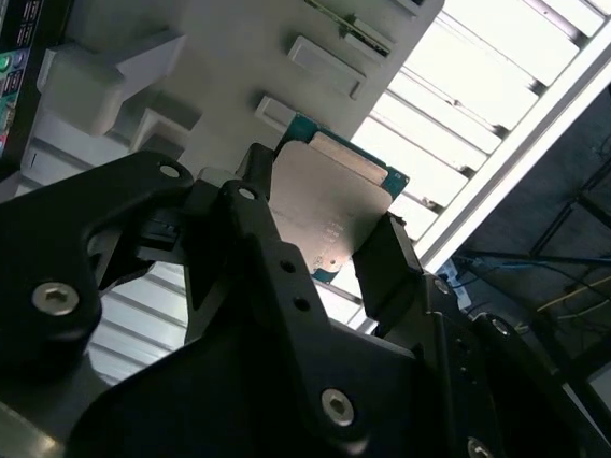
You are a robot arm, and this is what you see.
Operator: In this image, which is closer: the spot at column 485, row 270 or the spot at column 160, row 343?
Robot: the spot at column 160, row 343
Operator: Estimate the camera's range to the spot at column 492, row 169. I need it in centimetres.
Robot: 35 cm
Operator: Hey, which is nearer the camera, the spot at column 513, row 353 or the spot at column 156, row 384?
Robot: the spot at column 156, row 384
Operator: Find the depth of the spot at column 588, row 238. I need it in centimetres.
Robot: 134 cm
